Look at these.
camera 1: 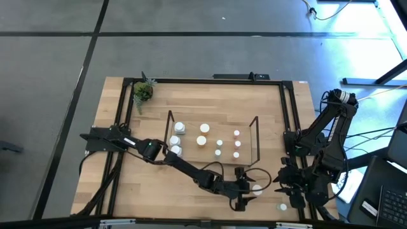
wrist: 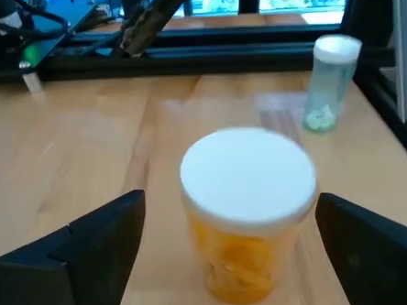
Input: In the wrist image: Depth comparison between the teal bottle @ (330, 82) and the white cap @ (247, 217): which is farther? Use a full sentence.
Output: Measured from the camera, the farther of the teal bottle @ (330, 82) and the white cap @ (247, 217) is the teal bottle.
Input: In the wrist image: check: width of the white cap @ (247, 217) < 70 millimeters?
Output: Yes.
